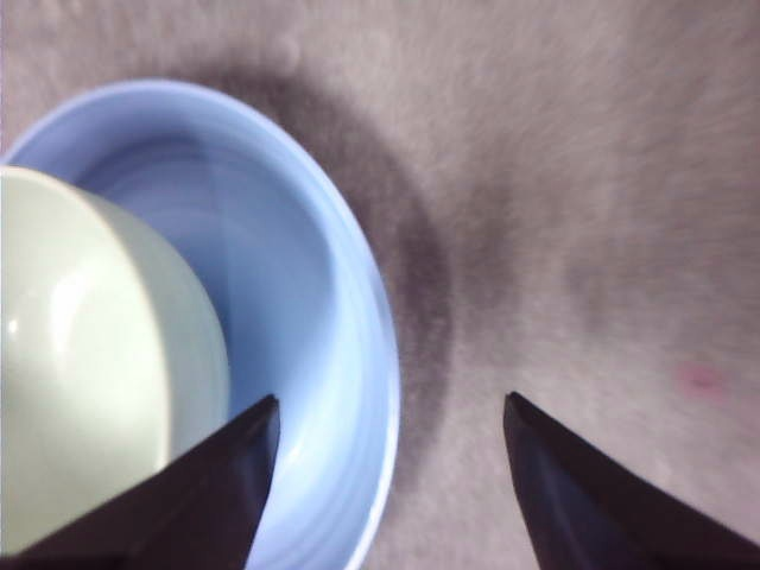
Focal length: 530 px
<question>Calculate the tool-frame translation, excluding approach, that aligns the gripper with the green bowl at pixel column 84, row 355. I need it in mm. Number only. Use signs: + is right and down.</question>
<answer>(-120, 30)</answer>
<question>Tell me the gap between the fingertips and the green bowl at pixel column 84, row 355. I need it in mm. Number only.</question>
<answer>148</answer>
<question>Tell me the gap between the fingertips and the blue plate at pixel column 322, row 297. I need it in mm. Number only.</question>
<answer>75</answer>
